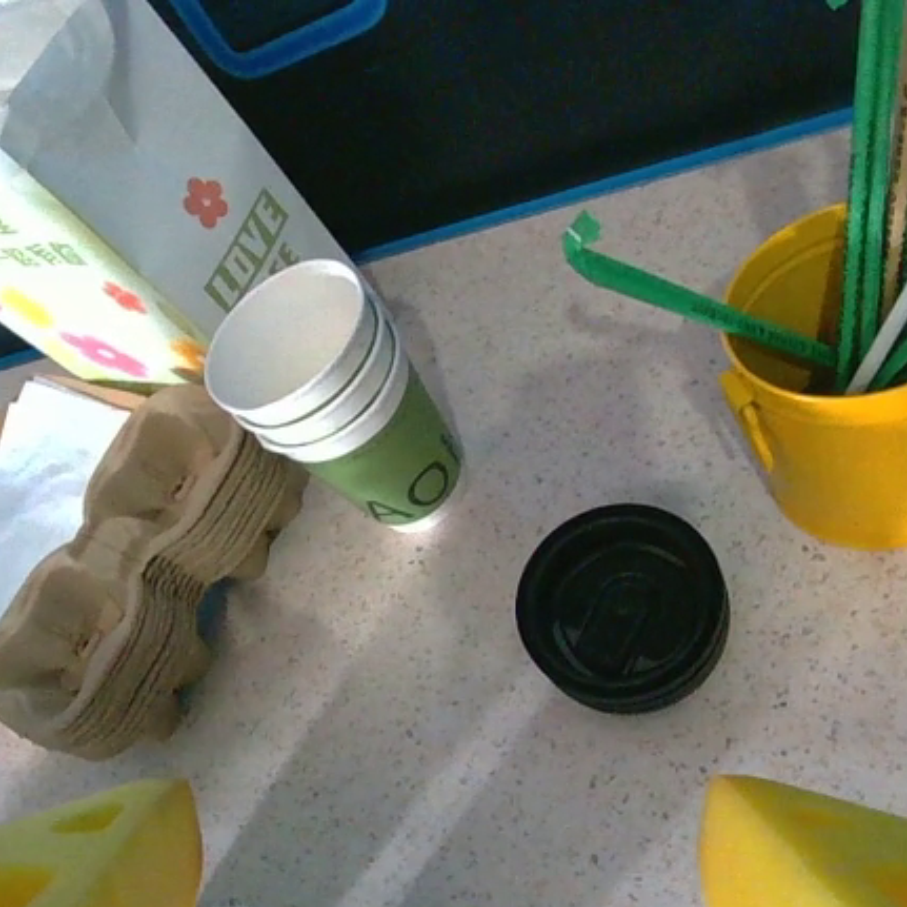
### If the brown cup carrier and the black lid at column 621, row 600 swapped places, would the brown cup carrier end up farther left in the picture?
No.

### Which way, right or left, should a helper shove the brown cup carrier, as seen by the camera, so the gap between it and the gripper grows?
Left.

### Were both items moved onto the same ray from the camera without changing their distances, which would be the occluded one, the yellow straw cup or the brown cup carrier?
The brown cup carrier.

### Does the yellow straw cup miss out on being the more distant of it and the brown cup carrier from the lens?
Yes.

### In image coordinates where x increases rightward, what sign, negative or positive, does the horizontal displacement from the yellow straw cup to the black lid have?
Negative.

